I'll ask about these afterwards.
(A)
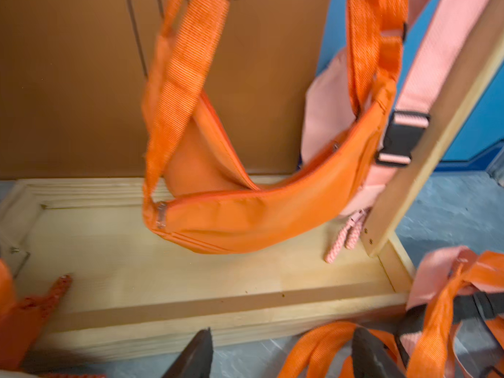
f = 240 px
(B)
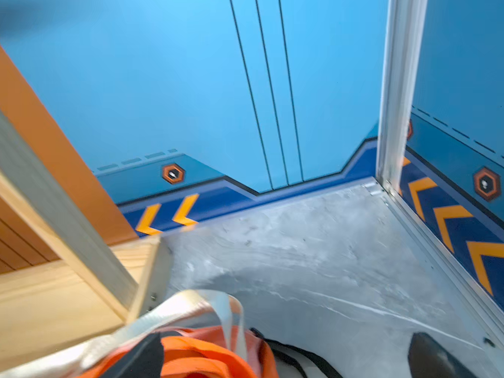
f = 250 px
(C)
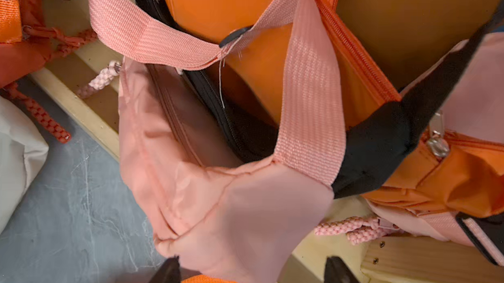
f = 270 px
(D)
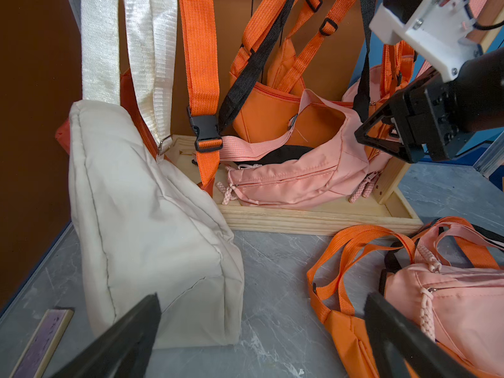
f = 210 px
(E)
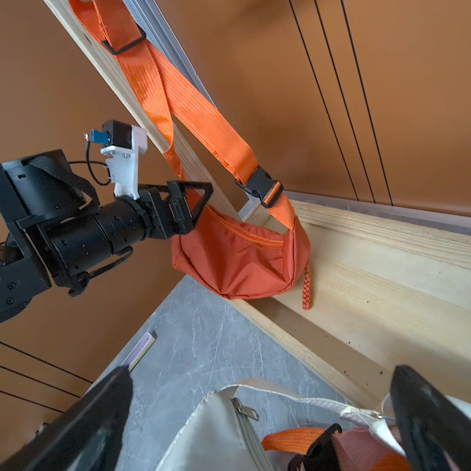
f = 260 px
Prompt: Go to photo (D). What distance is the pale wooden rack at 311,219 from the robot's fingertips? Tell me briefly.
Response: I estimate 332 mm.

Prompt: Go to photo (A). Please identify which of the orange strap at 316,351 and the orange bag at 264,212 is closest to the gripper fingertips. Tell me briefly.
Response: The closer one is the orange bag.

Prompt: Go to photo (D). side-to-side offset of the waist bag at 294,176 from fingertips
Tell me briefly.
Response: Something like 51 mm right.

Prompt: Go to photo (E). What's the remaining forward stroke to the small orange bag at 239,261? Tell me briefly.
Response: Approximately 323 mm.

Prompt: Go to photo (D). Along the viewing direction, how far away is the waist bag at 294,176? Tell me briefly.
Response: Its depth is about 348 mm.

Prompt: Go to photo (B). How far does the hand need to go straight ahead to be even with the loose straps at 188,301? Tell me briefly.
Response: The loose straps at 188,301: 166 mm.

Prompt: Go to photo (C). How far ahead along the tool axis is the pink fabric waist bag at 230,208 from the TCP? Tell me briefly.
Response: Around 34 mm forward.

